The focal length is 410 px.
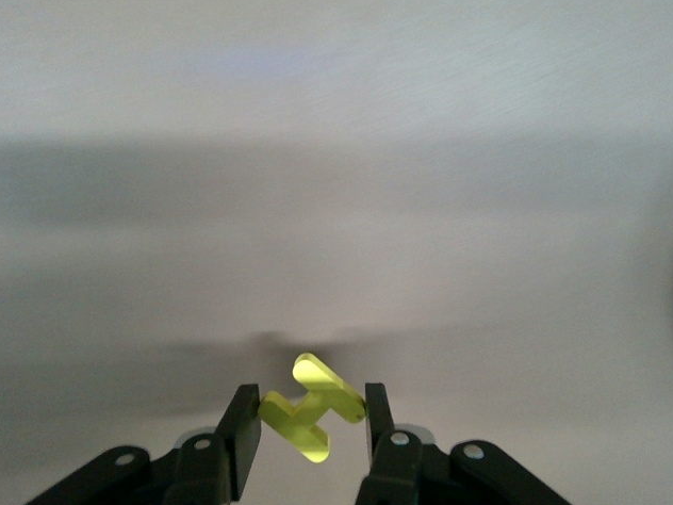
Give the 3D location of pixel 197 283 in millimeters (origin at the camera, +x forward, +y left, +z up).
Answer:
(170, 57, -13)

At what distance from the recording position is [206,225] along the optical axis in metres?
0.164

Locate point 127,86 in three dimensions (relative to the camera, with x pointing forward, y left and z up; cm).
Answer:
(14.7, 7.5, 5.9)

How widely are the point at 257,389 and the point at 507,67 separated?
0.513 feet

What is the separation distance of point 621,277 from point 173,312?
20.5cm

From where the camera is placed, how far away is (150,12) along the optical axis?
14.1 cm

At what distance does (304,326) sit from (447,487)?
93 millimetres

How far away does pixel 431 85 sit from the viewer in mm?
159

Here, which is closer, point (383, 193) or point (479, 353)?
point (383, 193)

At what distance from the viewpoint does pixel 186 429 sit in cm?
18.9

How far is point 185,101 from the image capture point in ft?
0.493

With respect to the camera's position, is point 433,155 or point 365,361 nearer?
point 433,155

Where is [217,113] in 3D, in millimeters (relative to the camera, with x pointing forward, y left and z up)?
(153, 44, 52)

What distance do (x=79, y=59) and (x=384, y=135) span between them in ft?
0.368

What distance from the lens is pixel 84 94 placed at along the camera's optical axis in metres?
0.146

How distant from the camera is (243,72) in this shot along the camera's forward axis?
150 mm

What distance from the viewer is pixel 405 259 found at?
0.582 ft

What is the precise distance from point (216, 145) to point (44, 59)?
0.063m

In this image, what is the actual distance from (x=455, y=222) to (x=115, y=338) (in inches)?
5.96

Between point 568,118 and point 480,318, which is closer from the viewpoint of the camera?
point 568,118

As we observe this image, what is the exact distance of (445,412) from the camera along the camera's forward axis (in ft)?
0.665
